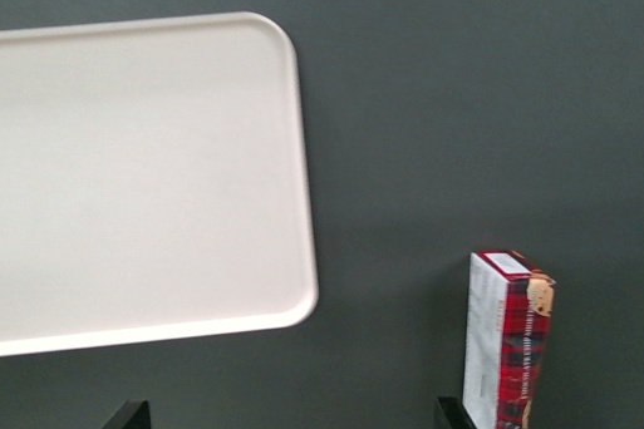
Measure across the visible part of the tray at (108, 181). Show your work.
Physical size ≈ 27.4 cm
Edge pixels: (96, 26), (120, 342)
Size in the image = √((120 − 96)² + (342 − 26)²) = 317 px
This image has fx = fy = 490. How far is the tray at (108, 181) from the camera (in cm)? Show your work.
Distance from the camera = focal length × physical size / size in the image = 490 × 27.4 / 317 = 42.4 cm
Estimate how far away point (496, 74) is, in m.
0.413
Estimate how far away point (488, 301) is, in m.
0.417
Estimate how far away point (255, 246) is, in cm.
43.9
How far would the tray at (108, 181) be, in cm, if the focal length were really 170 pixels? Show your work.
Distance from the camera = focal length × physical size / size in the image = 170 × 27.4 / 317 = 14.7 cm
